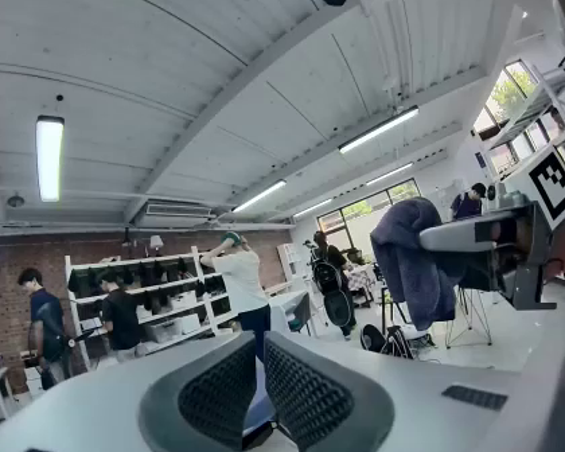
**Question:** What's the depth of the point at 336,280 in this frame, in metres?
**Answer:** 2.46 meters.

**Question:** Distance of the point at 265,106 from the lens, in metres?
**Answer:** 2.03 meters.

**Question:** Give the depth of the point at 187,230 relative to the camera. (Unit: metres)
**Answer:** 3.93 meters.

